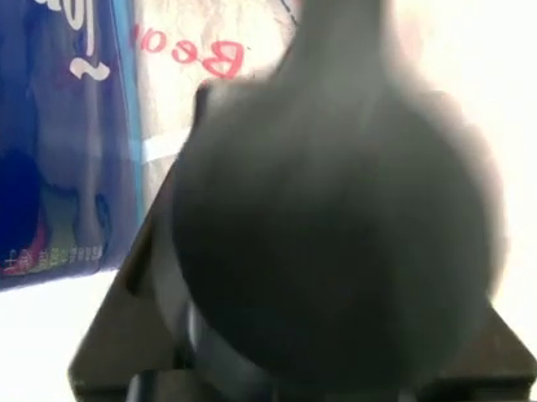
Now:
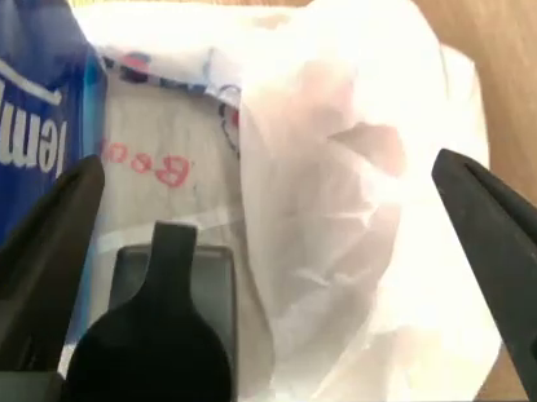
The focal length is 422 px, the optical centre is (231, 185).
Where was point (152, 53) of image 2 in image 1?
out of view
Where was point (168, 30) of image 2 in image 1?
out of view
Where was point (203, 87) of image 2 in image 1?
out of view
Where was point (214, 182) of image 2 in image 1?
[275, 69]
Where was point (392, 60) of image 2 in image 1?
out of view
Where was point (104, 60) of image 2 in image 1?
out of view
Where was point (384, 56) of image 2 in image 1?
out of view
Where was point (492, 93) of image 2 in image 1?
out of view
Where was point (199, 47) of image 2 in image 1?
out of view
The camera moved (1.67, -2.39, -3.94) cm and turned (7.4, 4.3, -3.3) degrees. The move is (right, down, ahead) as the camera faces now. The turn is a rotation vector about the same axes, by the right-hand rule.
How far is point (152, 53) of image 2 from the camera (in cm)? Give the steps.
In image 1: out of view, so can't triangulate
Depth by eye: about 22.1 cm
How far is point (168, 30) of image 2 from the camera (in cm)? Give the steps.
In image 1: out of view, so can't triangulate
Depth by eye: about 22.1 cm
